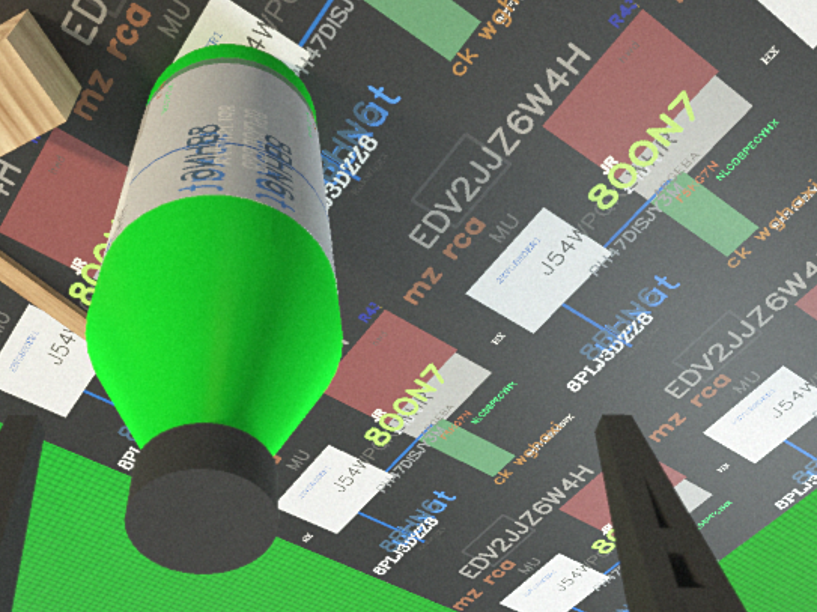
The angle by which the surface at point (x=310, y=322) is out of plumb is 26 degrees.
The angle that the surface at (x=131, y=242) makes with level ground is 90 degrees.
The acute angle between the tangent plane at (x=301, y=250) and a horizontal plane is 90 degrees.
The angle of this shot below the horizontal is 55 degrees.
